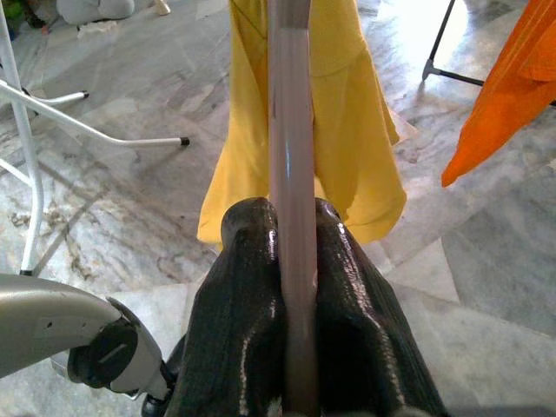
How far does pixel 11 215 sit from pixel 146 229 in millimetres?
442

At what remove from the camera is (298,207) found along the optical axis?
67 mm

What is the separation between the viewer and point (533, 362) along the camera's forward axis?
0.730m

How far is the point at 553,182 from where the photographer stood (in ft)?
3.180

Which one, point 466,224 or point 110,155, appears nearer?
point 466,224

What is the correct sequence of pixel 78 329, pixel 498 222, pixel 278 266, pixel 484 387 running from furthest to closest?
pixel 498 222 > pixel 484 387 > pixel 78 329 > pixel 278 266

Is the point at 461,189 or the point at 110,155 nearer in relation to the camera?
the point at 461,189

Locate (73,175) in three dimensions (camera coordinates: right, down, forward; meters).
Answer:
(-0.657, -0.102, 1.124)

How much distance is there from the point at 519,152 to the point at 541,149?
2.48 inches

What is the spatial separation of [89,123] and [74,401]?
2.991 ft

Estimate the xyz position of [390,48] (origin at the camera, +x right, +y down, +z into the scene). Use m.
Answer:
(0.446, -0.630, 1.389)

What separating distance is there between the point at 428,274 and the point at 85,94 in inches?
52.92

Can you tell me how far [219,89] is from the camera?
4.316ft

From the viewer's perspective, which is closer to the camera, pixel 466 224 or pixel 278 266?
pixel 278 266

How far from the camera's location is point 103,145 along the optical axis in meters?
1.189

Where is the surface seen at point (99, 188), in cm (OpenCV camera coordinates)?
(-55.0, -5.5, 107.9)

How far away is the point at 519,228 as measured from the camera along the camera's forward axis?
899mm

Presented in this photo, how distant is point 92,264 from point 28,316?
0.678 metres

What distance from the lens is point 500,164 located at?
3.336 ft

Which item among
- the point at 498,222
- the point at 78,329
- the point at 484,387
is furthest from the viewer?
the point at 498,222

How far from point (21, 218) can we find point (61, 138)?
0.334 m

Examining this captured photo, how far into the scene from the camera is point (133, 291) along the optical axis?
87.6cm

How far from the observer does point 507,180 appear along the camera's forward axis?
0.984 meters
